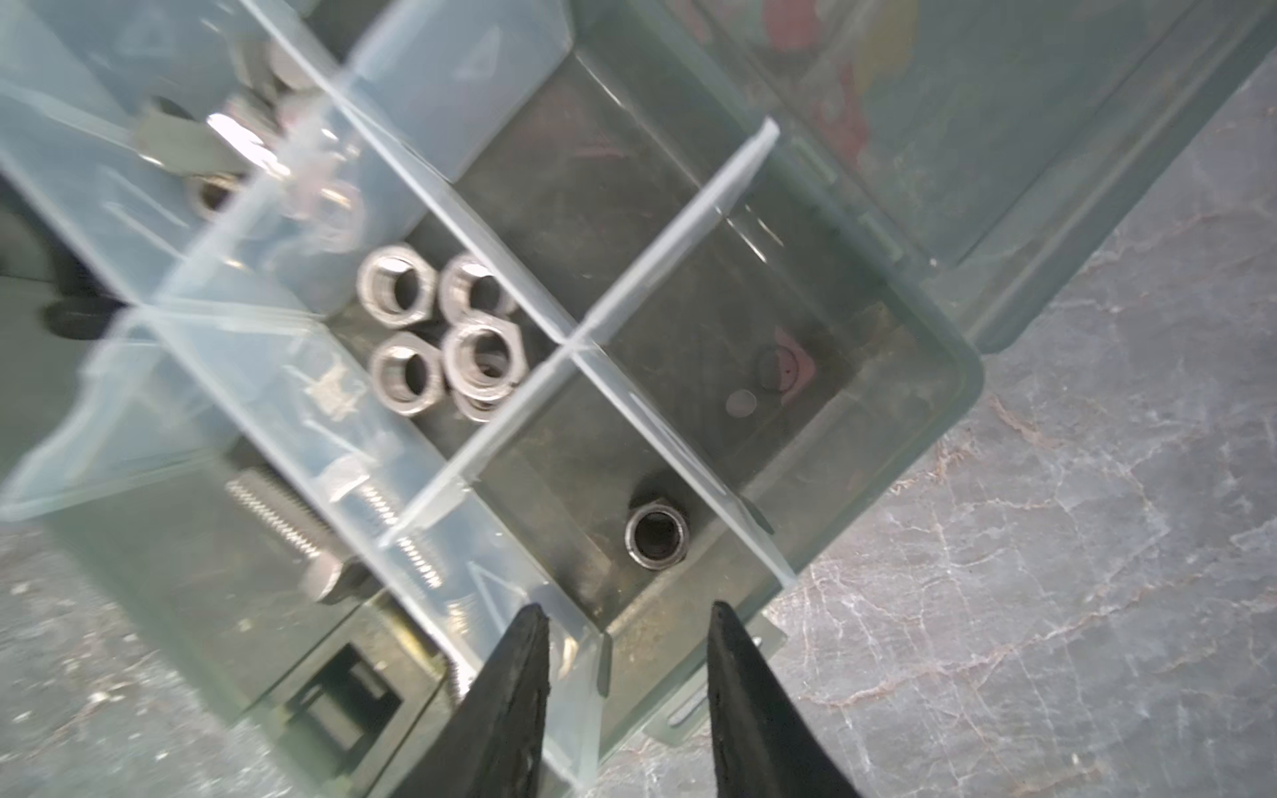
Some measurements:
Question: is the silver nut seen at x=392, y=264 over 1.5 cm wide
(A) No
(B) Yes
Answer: B

